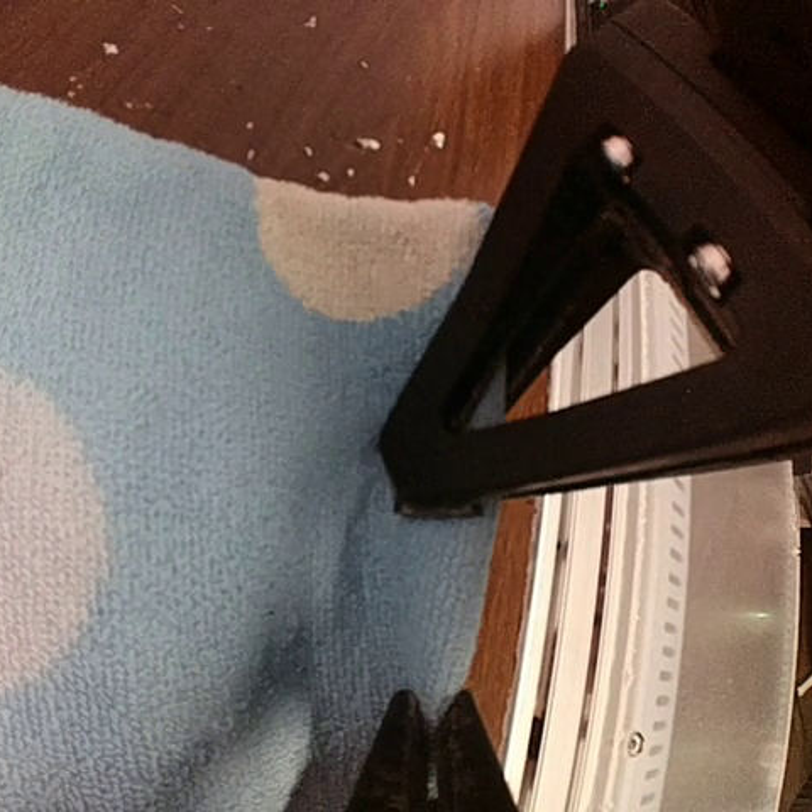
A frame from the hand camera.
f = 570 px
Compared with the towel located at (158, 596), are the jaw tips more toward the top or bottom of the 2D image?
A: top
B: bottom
B
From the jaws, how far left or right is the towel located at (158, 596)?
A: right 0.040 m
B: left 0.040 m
B
